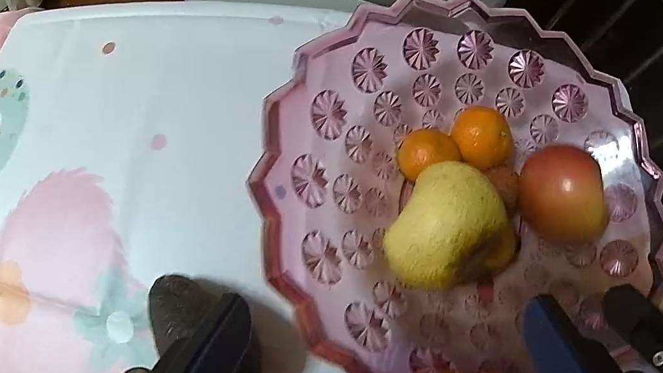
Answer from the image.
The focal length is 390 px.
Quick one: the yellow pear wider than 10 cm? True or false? false
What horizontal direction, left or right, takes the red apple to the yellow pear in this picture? left
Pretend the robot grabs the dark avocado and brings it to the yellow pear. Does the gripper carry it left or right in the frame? right
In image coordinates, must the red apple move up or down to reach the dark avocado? down
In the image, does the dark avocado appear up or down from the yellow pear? down
